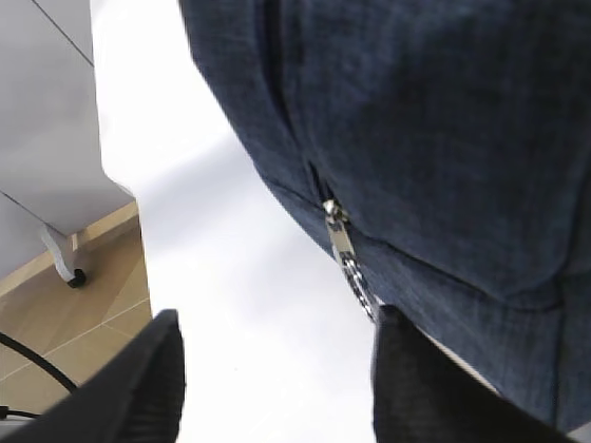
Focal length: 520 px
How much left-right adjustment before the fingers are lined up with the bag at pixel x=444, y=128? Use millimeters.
24 millimeters to the right.
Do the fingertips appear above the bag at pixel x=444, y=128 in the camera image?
No.
